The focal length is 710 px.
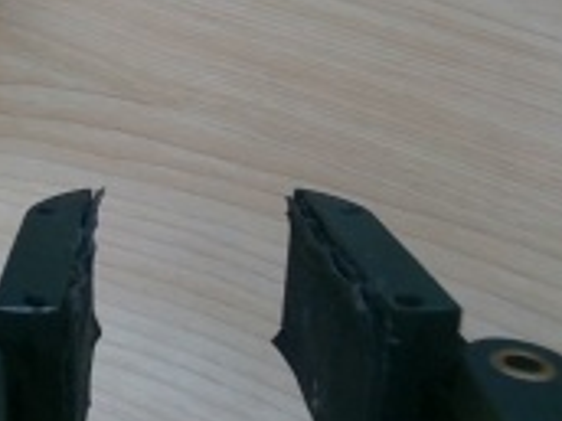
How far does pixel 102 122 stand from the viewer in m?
0.213

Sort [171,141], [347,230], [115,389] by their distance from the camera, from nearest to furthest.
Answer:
1. [347,230]
2. [115,389]
3. [171,141]

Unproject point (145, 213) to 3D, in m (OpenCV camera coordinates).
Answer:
(-0.038, 0.001, 0.195)

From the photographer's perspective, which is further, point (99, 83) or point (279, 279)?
point (99, 83)

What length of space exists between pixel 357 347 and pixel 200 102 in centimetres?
15.0

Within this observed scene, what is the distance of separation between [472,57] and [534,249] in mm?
73

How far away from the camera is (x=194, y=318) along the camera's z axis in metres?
0.177

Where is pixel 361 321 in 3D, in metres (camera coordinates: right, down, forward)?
(0.008, 0.012, 0.082)

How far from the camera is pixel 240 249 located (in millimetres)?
191

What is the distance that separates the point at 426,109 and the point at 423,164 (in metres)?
0.022

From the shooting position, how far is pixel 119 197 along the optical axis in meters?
0.197

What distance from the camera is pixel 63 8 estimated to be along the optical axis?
0.243m

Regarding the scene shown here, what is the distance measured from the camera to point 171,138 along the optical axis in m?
0.212

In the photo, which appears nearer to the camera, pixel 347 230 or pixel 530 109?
pixel 347 230

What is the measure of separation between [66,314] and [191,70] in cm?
16.5

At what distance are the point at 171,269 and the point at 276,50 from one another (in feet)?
0.295

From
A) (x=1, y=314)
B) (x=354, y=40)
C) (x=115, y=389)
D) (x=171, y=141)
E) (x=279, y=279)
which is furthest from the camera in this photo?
(x=354, y=40)

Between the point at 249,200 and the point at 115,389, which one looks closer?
the point at 115,389

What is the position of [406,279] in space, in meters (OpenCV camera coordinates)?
(0.013, 0.008, 0.084)

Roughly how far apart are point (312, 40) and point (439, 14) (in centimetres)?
4.5

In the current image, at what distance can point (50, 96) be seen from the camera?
0.715 ft

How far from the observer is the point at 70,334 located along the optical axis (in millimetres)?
75

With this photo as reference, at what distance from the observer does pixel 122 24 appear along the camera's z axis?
9.47 inches
